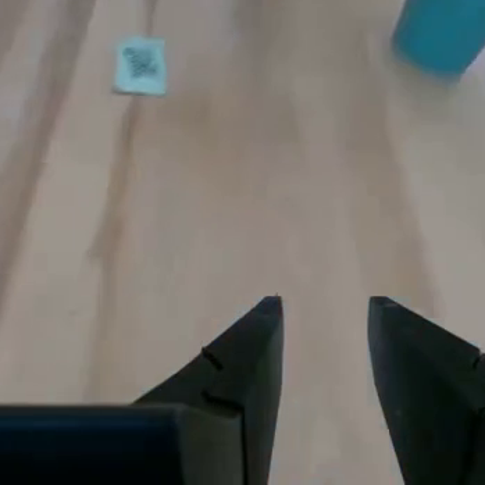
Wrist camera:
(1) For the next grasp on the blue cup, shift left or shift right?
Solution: right
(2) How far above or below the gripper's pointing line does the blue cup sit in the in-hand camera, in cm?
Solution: up by 9 centimeters
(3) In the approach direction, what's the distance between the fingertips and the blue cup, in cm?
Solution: 30 centimeters
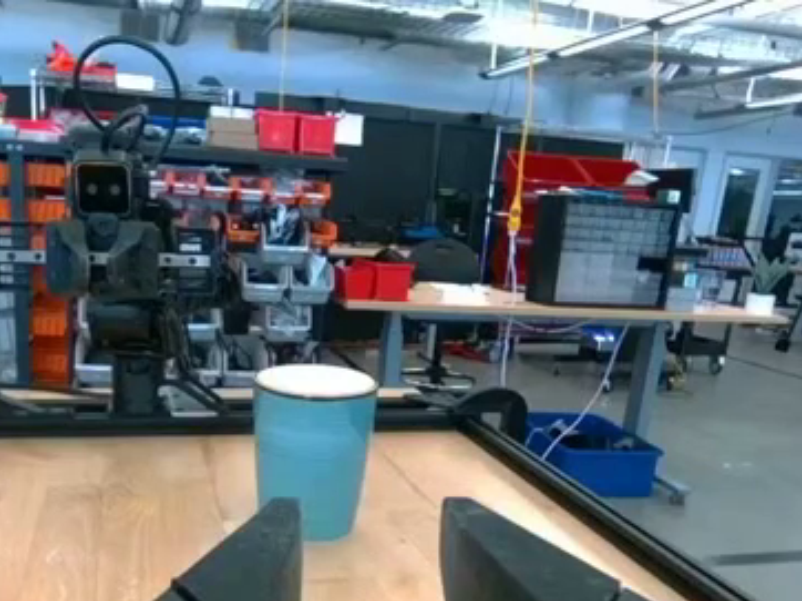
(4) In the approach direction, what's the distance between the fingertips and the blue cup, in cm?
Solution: 37 centimeters
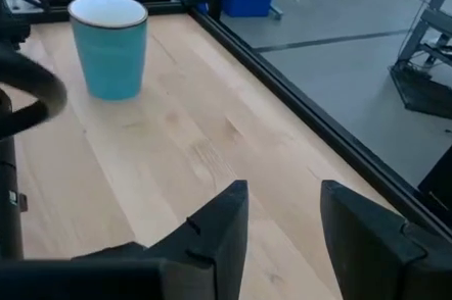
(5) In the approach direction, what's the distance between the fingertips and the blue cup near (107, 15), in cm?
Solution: 33 centimeters
